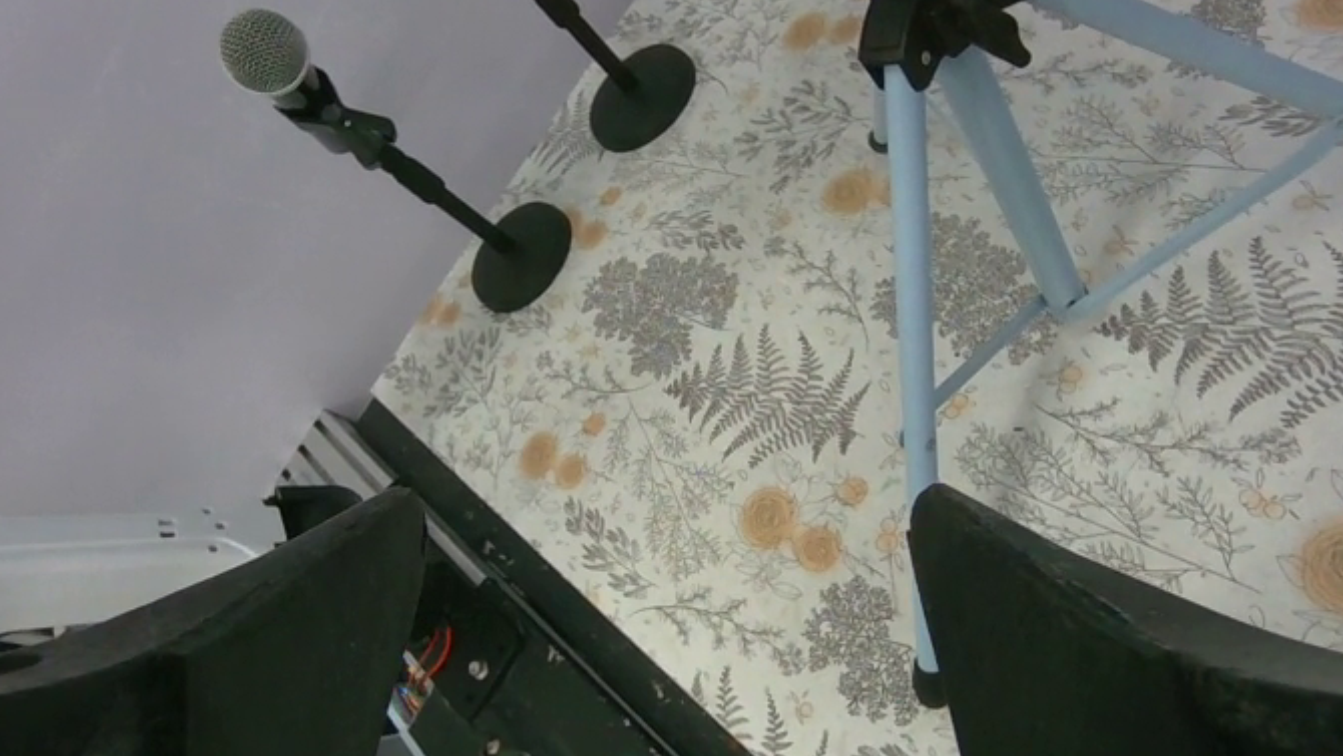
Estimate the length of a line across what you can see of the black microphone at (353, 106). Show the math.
Physical size ≈ 31.5 cm
Edge pixels: (246, 10), (551, 283)
Apparent size = √((551 − 246)² + (283 − 10)²) = 409 px
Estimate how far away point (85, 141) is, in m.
0.666
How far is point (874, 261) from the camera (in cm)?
57.2
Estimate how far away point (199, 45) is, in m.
0.690
